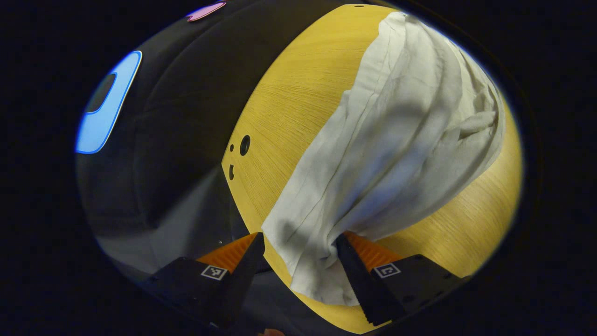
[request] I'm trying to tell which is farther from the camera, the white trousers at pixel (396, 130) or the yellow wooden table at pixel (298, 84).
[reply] yellow wooden table
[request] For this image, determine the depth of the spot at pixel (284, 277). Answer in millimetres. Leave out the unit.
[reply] 185
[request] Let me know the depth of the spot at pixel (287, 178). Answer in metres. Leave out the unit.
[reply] 0.226
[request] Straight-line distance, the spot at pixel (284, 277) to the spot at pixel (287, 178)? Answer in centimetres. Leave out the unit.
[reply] 19.0
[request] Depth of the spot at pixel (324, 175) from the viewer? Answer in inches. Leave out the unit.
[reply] 6.8
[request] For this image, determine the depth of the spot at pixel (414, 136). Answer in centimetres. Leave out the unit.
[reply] 10.2
